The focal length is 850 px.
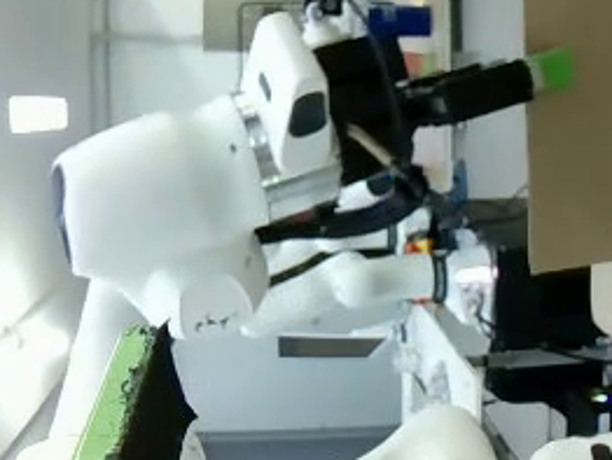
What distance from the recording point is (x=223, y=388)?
5.921 metres

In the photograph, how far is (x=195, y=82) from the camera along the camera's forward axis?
5619 mm

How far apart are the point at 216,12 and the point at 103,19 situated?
0.773 meters

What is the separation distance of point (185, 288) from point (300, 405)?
5.553 meters

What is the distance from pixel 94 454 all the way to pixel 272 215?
417 mm

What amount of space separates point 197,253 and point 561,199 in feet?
0.820

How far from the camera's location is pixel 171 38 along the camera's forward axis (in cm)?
557.5

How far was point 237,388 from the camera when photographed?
19.434 feet

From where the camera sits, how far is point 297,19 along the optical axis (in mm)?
513

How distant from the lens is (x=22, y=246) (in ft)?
12.639

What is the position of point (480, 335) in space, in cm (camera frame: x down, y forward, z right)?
(26.2, 205.1, 42.2)

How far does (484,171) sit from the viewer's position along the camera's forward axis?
13.267ft

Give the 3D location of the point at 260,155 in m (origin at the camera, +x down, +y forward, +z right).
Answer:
(-0.045, 0.514, -0.028)

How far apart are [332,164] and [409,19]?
1388mm

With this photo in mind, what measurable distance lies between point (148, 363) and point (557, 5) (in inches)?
19.03

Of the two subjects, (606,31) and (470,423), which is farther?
(470,423)

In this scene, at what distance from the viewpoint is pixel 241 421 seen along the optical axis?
5966 mm

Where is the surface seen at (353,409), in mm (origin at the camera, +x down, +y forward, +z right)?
(1282, 5964, 327)

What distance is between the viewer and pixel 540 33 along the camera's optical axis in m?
0.546
